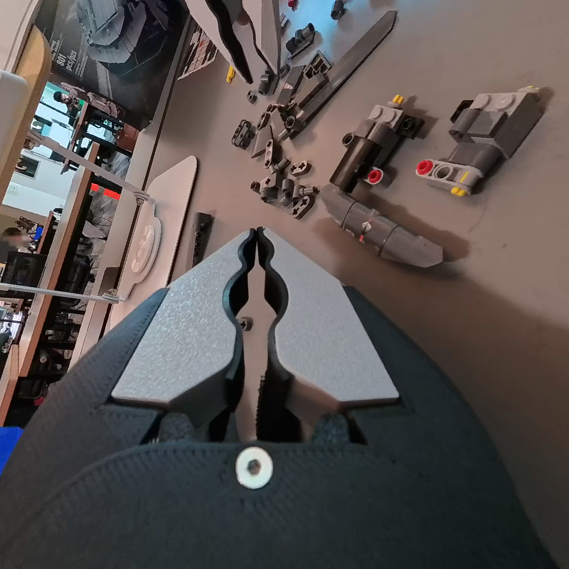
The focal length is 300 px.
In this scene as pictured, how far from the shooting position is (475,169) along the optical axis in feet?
0.353

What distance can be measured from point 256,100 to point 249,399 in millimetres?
242

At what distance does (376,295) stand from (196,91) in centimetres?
39.5

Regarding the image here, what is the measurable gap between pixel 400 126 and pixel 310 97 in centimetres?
8.6

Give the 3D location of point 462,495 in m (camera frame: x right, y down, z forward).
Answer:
(0.029, 0.034, 0.056)

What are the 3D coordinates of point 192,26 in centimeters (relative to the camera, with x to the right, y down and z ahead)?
(-16.7, -46.1, 47.8)

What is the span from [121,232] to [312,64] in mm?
427

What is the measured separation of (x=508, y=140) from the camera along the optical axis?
4.10 inches

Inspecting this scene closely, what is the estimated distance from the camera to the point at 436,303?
0.386 ft

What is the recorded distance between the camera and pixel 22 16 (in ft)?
0.731

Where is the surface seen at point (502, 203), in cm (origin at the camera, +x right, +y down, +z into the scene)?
(7.4, -2.9, 10.9)

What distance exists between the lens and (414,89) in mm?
142

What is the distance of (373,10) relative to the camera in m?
0.171

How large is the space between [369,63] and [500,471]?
19.2 cm

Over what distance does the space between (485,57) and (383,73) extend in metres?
0.050

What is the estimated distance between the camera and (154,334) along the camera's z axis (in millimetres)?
77

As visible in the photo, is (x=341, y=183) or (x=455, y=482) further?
(x=341, y=183)

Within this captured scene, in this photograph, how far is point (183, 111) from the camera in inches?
15.56

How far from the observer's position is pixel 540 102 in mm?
106
